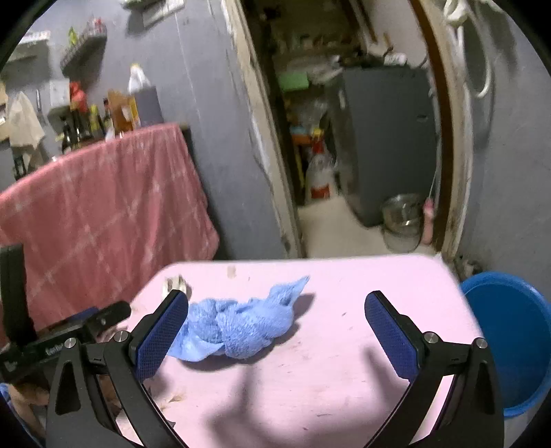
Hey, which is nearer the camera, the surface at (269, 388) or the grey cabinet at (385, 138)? surface at (269, 388)
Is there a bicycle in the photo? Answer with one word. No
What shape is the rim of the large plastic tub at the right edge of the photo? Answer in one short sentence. The rim of the tub is round.
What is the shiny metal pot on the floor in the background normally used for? Cooking or holding food
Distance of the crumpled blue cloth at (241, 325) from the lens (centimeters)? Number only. 16.1
